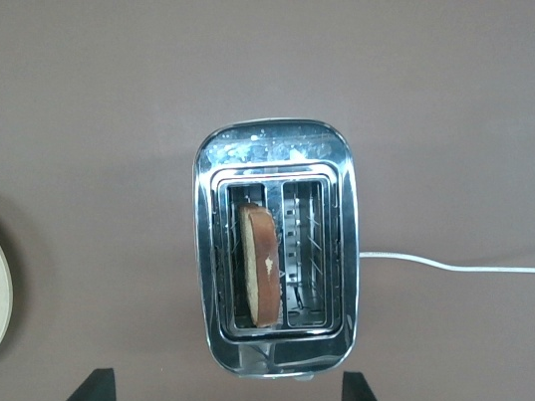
Measured sideways from the fingers, the position of the toaster located at [276, 250] is 1 inch right.
Depth-wise, along the approach, the toaster located at [276, 250] lies in front of the fingers by 6 inches.
Compared with the jaws, the bread located at [262, 266] is off to the right.
Projected onto the approach axis, the distance from the fingertips to the bread located at [262, 266] comes to 6 inches.
